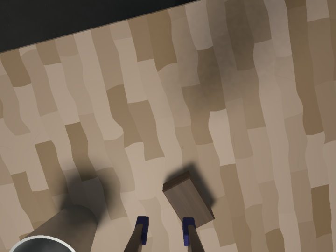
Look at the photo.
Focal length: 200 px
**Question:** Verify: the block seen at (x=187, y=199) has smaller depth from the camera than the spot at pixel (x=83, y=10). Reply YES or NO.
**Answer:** YES.

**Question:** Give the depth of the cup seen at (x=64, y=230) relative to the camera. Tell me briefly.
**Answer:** 21.4cm.

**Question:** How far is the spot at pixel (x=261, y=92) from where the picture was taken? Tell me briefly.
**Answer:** Somewhere near 24.9cm.

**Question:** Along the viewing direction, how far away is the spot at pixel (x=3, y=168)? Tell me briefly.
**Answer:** Somewhere near 26.7cm.

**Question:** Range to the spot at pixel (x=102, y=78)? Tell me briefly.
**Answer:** Approximately 24.6cm.

